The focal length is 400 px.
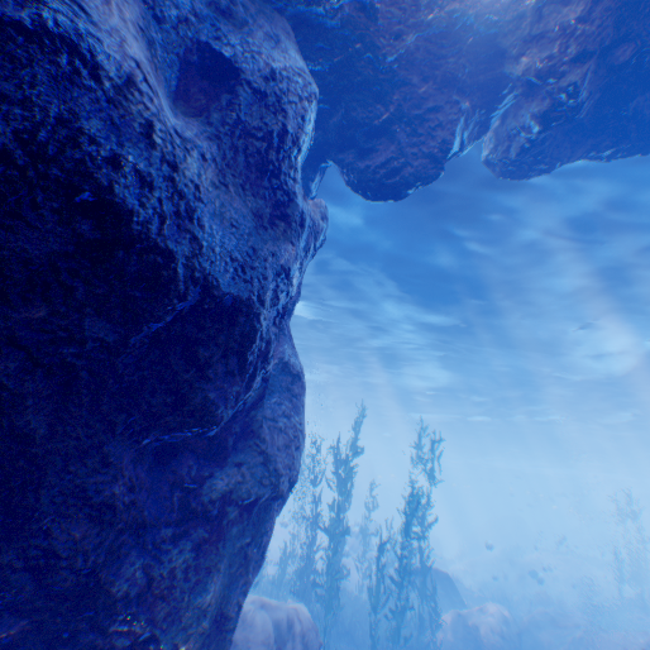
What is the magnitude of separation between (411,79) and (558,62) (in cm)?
193

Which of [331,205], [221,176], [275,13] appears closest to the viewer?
[221,176]

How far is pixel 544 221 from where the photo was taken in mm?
11512

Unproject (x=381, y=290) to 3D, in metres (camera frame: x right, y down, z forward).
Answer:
(2.27, -1.45, 16.49)

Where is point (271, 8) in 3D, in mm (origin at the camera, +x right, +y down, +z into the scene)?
(-671, -3939, 4868)

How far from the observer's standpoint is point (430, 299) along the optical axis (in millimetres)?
16652

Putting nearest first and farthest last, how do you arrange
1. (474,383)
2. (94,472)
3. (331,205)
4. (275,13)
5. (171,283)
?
1. (171,283)
2. (94,472)
3. (275,13)
4. (331,205)
5. (474,383)

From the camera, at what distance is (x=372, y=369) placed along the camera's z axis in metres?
26.8

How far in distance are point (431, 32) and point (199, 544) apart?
6.87 meters

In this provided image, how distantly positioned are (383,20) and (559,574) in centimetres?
3998

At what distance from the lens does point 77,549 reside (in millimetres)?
3345

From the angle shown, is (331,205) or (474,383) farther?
(474,383)

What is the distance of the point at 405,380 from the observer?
2791 centimetres

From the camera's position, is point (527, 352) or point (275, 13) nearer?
point (275, 13)

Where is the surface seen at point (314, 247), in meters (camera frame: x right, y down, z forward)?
(-0.16, -1.12, 5.76)

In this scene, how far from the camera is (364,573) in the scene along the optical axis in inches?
698

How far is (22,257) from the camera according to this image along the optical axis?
2.46 meters

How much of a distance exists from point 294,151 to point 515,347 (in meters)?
18.3

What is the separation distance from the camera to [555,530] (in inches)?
2299

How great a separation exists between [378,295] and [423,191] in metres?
6.43

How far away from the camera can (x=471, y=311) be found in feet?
56.5

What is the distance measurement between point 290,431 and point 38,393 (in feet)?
11.6

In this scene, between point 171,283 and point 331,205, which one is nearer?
point 171,283
